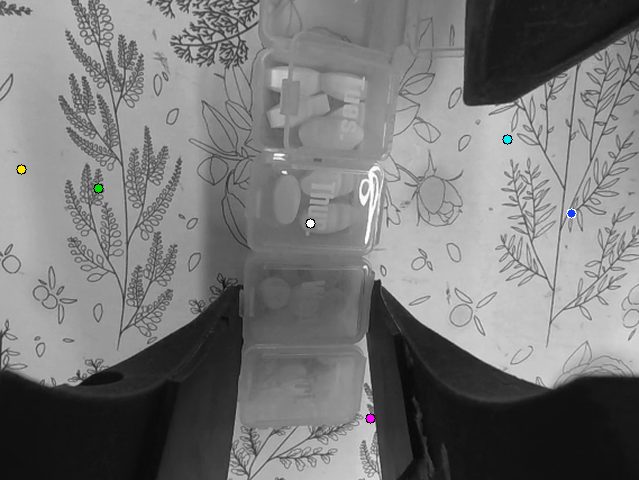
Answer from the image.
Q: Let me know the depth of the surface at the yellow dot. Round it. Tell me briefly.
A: 0.13m from the camera.
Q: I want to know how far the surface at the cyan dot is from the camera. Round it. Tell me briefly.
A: Close to 0.16m.
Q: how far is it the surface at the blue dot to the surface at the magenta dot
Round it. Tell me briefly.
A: 0.11m or so.
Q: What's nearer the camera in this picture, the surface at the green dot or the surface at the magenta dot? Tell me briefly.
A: The surface at the green dot, I think.
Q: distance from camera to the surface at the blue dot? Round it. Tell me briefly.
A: Maybe 0.17m.
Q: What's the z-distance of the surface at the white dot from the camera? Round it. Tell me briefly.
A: Close to 0.13m.
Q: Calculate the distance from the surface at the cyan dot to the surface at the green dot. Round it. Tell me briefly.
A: Roughly 0.14m.
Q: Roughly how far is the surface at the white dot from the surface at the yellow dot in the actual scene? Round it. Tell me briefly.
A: Approximately 0.09m.
